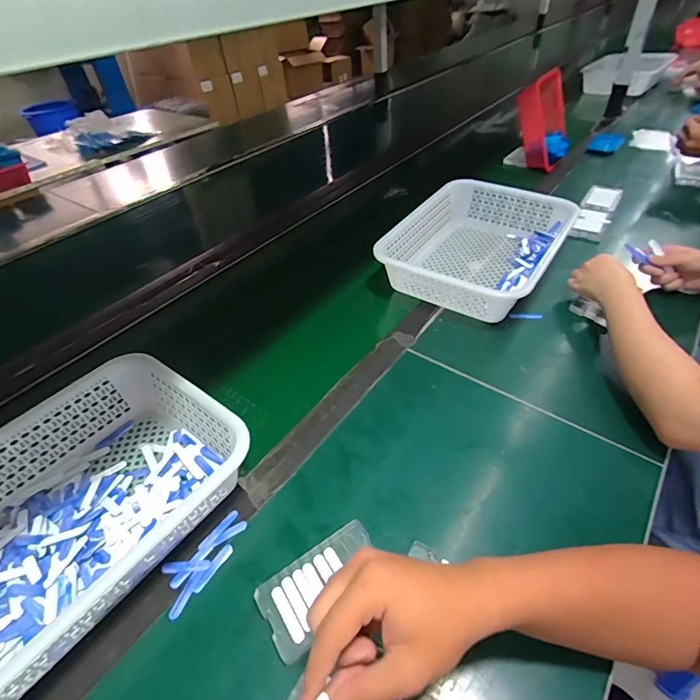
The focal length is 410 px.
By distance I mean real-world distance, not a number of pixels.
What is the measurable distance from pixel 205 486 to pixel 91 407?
0.728ft

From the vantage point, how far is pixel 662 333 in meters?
0.510

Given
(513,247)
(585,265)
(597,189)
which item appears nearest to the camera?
(585,265)

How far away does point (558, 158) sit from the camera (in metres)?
1.079

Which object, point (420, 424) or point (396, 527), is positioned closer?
point (396, 527)

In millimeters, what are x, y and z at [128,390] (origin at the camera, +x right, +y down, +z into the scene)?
(-303, 56, 559)

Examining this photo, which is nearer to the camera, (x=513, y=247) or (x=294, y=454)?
(x=294, y=454)

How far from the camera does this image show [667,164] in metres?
1.166

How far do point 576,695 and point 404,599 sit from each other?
0.688ft

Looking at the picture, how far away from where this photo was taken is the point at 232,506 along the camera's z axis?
0.463 metres

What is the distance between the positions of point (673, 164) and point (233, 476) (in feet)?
4.627

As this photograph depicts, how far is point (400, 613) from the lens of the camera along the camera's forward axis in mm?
256

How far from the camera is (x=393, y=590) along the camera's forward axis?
262mm

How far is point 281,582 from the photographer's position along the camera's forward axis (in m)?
0.397

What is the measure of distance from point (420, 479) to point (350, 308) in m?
0.360

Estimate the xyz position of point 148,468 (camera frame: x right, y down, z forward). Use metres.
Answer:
(-0.253, 0.149, 0.512)

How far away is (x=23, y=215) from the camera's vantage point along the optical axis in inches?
55.46

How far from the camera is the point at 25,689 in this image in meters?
0.343

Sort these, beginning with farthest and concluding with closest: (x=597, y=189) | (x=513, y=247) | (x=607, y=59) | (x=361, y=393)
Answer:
(x=607, y=59) > (x=597, y=189) > (x=513, y=247) > (x=361, y=393)

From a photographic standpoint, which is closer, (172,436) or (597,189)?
(172,436)

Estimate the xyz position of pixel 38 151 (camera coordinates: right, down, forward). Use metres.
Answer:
(-1.265, -0.805, 1.654)

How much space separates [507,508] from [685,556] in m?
0.153

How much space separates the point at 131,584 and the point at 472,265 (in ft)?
2.356
